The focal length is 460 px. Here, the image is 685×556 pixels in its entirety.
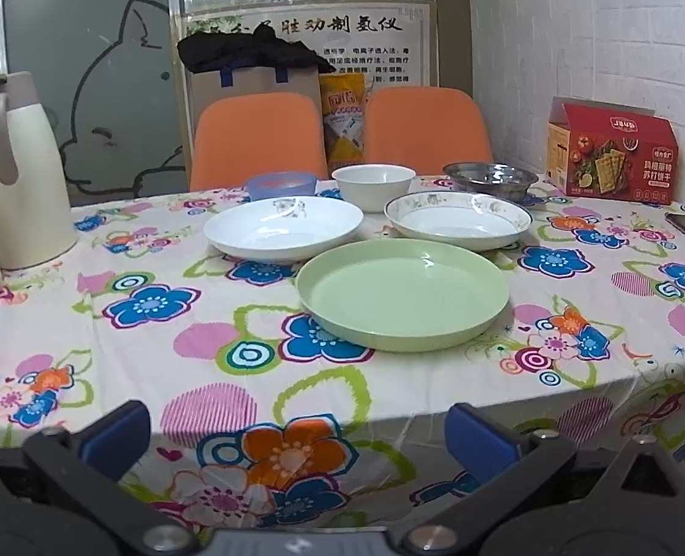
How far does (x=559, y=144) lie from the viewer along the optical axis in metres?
0.70

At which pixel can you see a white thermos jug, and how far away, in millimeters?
(17, 170), 443 millimeters

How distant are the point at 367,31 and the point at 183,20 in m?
0.67

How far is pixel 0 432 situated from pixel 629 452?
1.126 feet

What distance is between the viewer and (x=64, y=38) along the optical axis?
1.35 m

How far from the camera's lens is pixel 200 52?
4.263 ft

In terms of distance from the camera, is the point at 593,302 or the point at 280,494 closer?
the point at 280,494

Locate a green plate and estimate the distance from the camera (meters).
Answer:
(403, 292), 0.402 meters

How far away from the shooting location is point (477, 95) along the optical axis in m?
1.55

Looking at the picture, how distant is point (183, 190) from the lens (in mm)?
1698

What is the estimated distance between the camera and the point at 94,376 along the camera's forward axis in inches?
11.50

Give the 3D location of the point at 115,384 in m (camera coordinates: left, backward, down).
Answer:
(0.160, -0.286, 0.075)

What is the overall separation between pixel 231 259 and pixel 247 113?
0.79 meters

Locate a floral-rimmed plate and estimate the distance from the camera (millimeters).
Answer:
(459, 219), 564 millimeters

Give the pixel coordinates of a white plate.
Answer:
[283,227]

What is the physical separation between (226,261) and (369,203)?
8.42 inches

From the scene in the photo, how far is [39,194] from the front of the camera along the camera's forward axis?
47.7 centimetres

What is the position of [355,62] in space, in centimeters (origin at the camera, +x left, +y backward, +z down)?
(-5.9, -152.0, -78.2)

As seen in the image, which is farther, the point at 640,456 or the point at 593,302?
the point at 593,302

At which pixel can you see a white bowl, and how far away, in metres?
[372,184], 0.573 metres

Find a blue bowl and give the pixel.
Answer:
(281,184)

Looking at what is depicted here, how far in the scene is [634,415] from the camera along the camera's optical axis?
28.8 centimetres

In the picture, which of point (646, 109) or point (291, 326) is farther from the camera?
point (646, 109)
